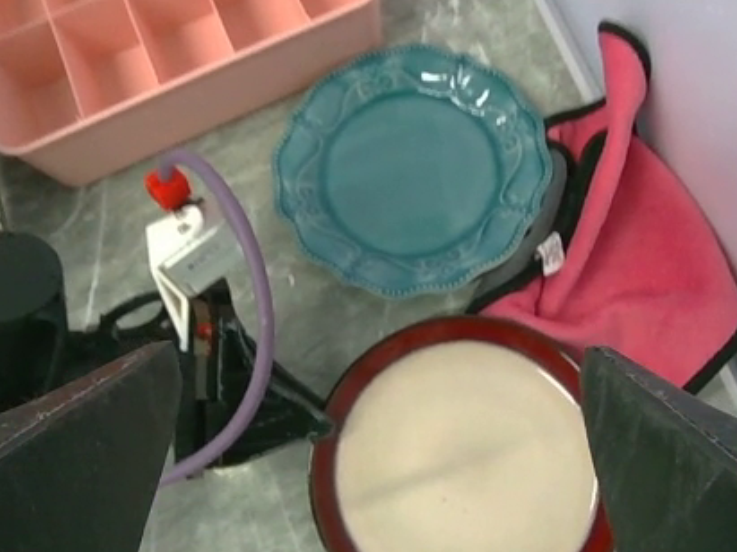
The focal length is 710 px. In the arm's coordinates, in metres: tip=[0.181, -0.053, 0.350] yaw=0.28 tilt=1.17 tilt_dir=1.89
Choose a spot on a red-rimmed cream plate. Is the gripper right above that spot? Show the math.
Red-rimmed cream plate: pixel (461, 518)
Going straight down, the gripper lands at: (448, 445)
Offset right in the picture: about 0.008 m
Offset up in the picture: about -0.048 m
Picture right, in the arm's axes = (cos(yaw), sin(yaw)) = (cos(0.28), sin(0.28)) = (0.961, 0.276)
Picture up, in the arm's axes = (-sin(yaw), cos(yaw)) = (-0.276, 0.961)
Move = offset right * picture right + offset up * picture up = 0.008 * (0.961, 0.276) + (-0.048) * (-0.276, 0.961) = (0.021, -0.044) m
Target = tip + move = (0.181, -0.053) + (0.021, -0.044) = (0.202, -0.097) m
Distance to move = sqrt(0.021^2 + (-0.044)^2) = 0.049 m
Lined up (within 0.02 m)? 0.049 >= 0.02, so no
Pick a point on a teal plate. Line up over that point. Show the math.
Teal plate: pixel (413, 160)
Going straight down, the gripper lands at: (448, 445)
Offset right in the picture: about -0.023 m
Offset up in the picture: about 0.213 m
Picture right, in the arm's axes = (cos(yaw), sin(yaw)) = (cos(0.28), sin(0.28)) = (0.961, 0.276)
Picture up, in the arm's axes = (-sin(yaw), cos(yaw)) = (-0.276, 0.961)
Move = offset right * picture right + offset up * picture up = -0.023 * (0.961, 0.276) + 0.213 * (-0.276, 0.961) = (-0.081, 0.198) m
Target = tip + move = (0.181, -0.053) + (-0.081, 0.198) = (0.100, 0.145) m
Distance to move = sqrt((-0.081)^2 + 0.198^2) = 0.214 m
Lined up to begin with (within 0.02 m)? 0.214 >= 0.02, so no
